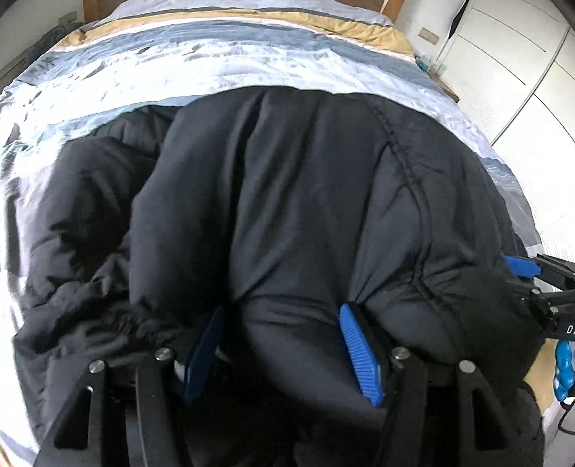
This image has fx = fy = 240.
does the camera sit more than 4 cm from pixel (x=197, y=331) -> yes
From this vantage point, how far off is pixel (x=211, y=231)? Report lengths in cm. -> 10.8
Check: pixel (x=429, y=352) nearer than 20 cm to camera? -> yes
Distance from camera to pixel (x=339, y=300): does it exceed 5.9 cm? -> yes
